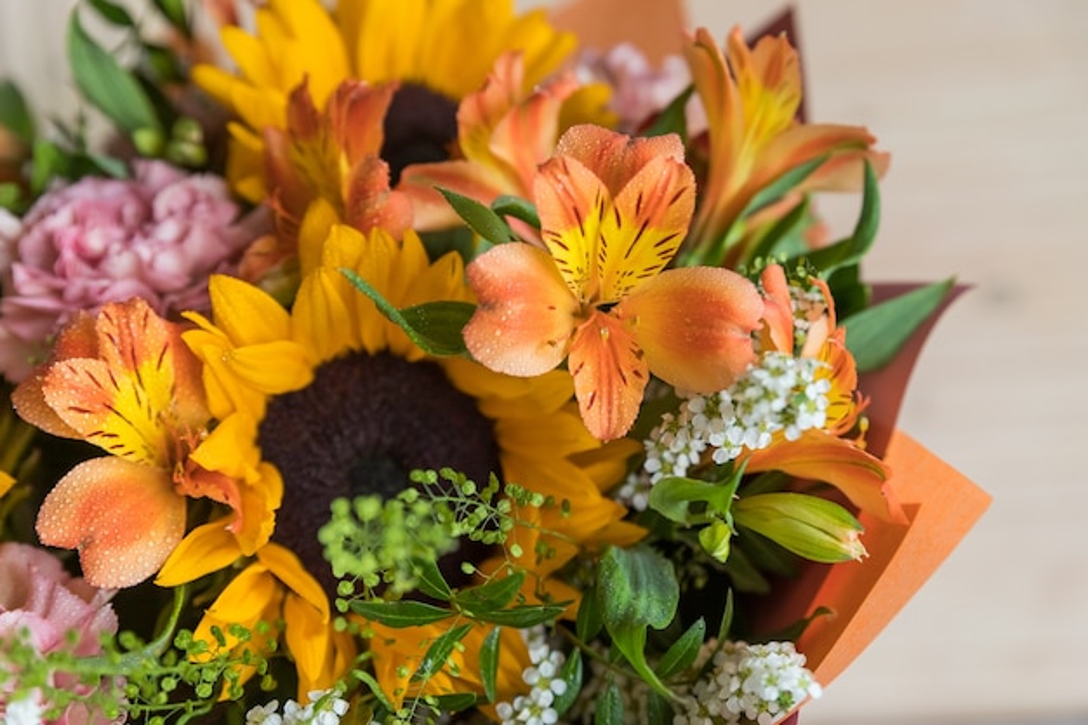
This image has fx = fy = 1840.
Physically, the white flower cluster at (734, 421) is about 5 centimeters in length.
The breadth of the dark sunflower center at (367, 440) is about 5 centimeters.
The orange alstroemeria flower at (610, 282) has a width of 6 centimeters.
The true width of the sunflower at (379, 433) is 11 centimeters.
